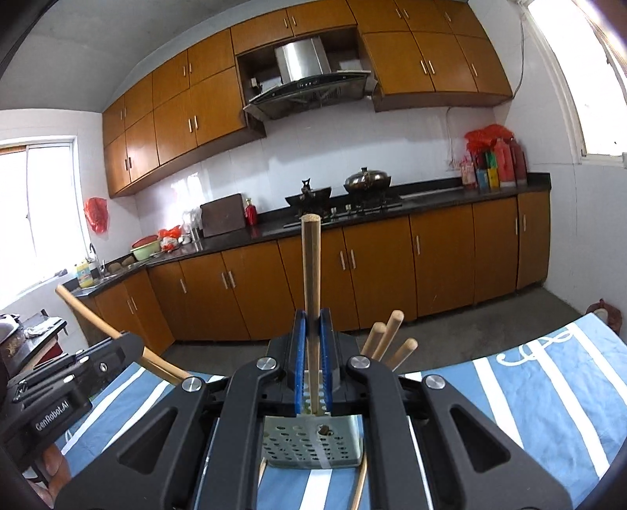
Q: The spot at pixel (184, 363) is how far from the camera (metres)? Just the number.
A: 1.49
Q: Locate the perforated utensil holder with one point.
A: (309, 443)
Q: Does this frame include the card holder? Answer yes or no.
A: no
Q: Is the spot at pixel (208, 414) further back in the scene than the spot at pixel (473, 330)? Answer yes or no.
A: no
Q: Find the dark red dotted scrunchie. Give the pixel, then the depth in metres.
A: not visible
